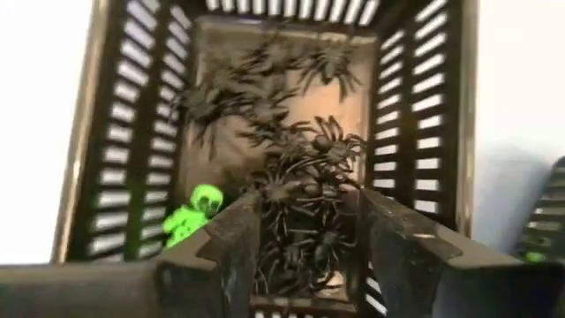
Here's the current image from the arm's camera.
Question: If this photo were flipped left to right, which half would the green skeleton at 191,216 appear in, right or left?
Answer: Right.

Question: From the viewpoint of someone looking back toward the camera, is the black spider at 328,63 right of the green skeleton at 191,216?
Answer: No.

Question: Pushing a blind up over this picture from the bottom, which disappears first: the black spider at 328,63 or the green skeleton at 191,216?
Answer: The green skeleton.

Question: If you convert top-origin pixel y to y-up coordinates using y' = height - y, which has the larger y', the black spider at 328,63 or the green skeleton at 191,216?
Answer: The black spider.

